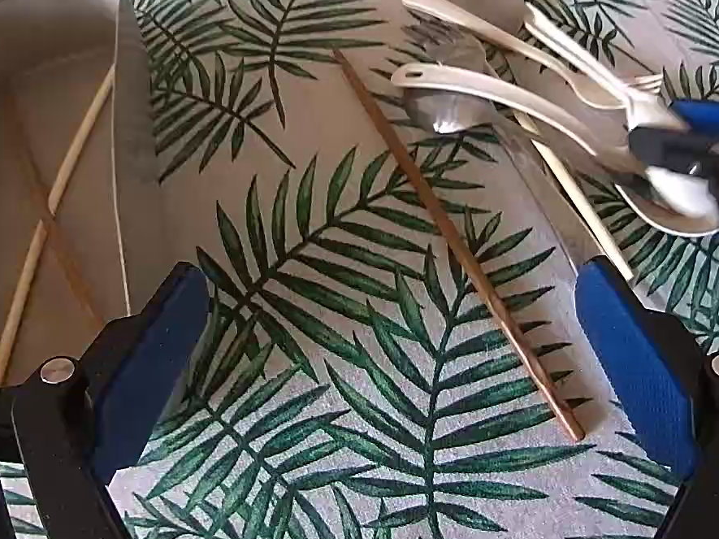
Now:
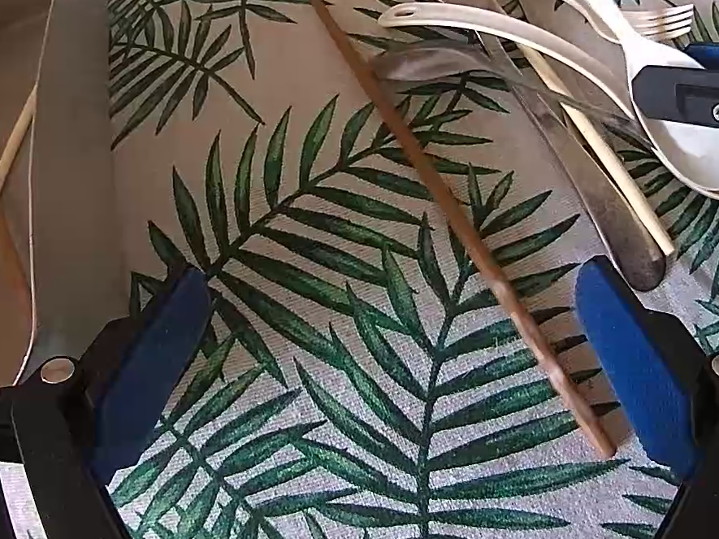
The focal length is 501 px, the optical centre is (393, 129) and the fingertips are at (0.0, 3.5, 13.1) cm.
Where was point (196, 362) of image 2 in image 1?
[241, 363]
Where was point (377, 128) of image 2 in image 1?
[390, 173]
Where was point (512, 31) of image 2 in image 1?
[503, 94]
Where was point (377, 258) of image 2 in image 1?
[391, 280]
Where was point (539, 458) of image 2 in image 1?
[522, 441]
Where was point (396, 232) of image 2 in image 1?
[406, 259]
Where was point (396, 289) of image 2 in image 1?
[406, 305]
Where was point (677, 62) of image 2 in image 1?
[661, 122]
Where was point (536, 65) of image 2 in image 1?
[522, 123]
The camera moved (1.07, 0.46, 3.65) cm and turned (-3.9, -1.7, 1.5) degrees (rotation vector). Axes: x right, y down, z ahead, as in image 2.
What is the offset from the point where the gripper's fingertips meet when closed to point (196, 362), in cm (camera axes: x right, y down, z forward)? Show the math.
Same point in image 1: (241, 363)
Lens distortion: too large to triangulate
Estimated depth ≈ 12.6 cm
Right of the camera ≈ -5.7 cm
Down from the camera ≈ 6.8 cm
From the fingertips = (right, down, depth) - fingertips = (-5.7, 6.8, 12.6) - (0.0, 3.5, 13.1) = (-5.7, 3.3, -0.5) cm
Between the fingers? no
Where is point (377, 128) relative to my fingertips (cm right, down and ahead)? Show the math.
Same point in image 1: (390, 173)
Lens distortion: small
With the camera's turn undone = (390, 173) rotated by (3.9, 1.7, -1.5) degrees = (406, 139)
Shift in x = 406 - 377 = 29 px
Pixels from centre = 406 - 393 = 13 px
Depth = (focal length × move right - pixels from centre × move ahead) / shift = (501 × 1.07 - 13 × 3.65) / 29 = (536.07 - 47.45) / 29 = 488.62 / 29 = 16.8 cm
Right of the camera = (x - centre x) × depth / focal length = (377 - 393) × 16.8 / 501 = -0.5 cm
Down from the camera = (y - centre y) × depth / focal length = (128 - 129) × 16.8 / 501 = 0.0 cm
From the fingertips = (right, down, depth) - fingertips = (-0.5, 0.0, 16.8) - (0.0, 3.5, 13.1) = (-0.5, -3.5, 3.7) cm
Between the fingers? no
